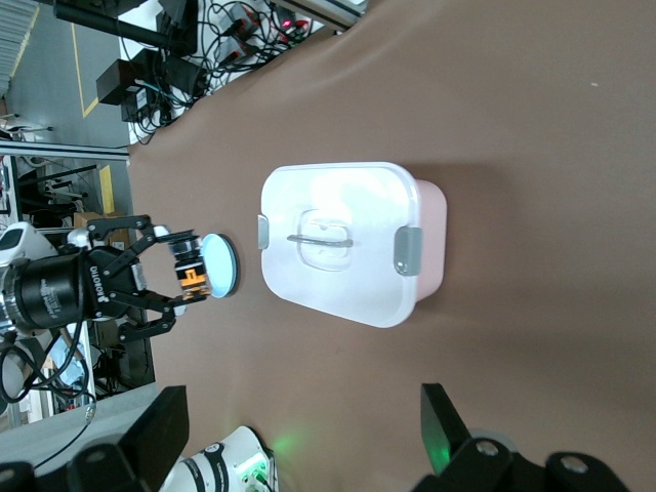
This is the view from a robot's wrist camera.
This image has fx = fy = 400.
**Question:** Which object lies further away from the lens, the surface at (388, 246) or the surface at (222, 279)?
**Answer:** The surface at (222, 279).

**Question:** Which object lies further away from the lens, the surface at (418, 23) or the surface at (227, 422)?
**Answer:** The surface at (227, 422).

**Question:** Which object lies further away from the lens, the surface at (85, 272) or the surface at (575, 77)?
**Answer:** The surface at (575, 77).

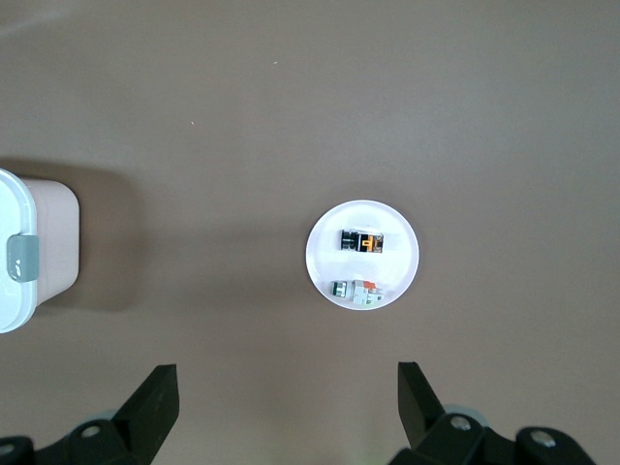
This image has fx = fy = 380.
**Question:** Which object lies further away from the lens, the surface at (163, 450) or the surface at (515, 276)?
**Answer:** The surface at (163, 450).

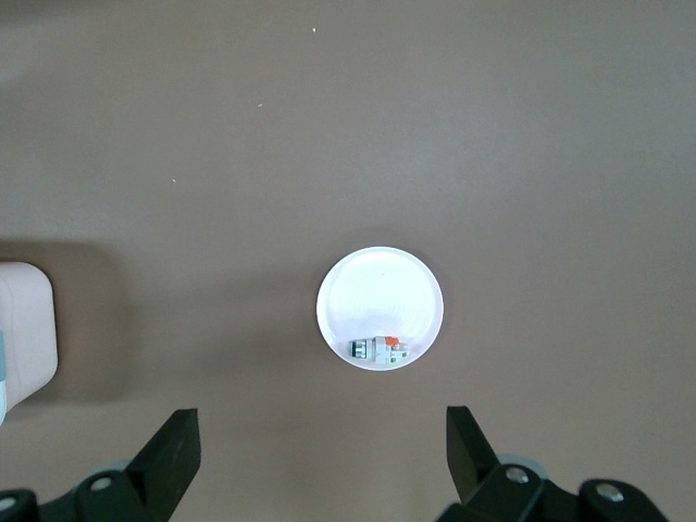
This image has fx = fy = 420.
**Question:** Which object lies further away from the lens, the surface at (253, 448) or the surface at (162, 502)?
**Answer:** The surface at (253, 448).

